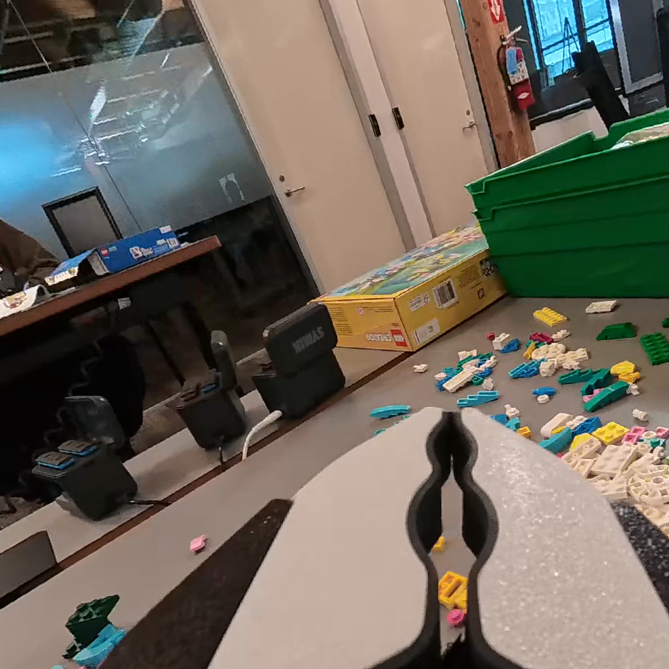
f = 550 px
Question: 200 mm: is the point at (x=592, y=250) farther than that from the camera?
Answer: Yes.

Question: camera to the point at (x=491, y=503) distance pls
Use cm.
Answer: Depth: 8.7 cm.

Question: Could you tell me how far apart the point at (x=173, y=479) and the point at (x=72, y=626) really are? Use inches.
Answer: approx 8.4 in

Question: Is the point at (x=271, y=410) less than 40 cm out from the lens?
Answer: No.

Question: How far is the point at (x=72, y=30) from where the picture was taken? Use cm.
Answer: Maybe 384.6 cm.

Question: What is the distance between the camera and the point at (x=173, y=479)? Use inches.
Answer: The camera is 20.3 in from the point at (x=173, y=479).

